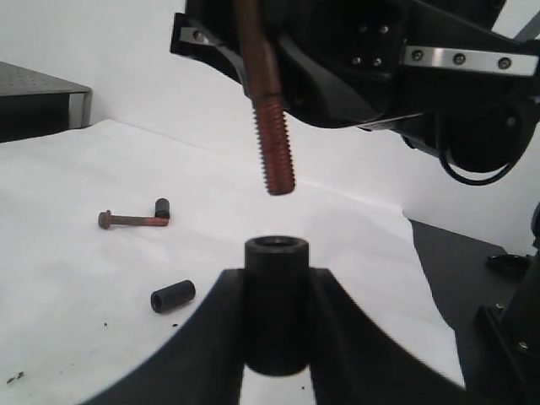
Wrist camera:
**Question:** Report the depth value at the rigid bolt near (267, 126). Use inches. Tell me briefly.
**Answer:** 4.8 in, roughly.

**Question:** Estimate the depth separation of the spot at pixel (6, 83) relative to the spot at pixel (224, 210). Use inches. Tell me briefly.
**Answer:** 5.6 in, approximately.

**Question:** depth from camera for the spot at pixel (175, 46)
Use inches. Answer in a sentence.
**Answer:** I'd say 8.4 in.

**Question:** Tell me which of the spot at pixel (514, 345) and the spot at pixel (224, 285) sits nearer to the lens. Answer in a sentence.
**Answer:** The spot at pixel (224, 285) is nearer the lens.

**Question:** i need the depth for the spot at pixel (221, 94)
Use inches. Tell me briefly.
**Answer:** 31.1 in, roughly.

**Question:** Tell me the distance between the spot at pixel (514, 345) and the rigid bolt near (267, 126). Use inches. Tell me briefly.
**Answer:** Just about 15.8 in.

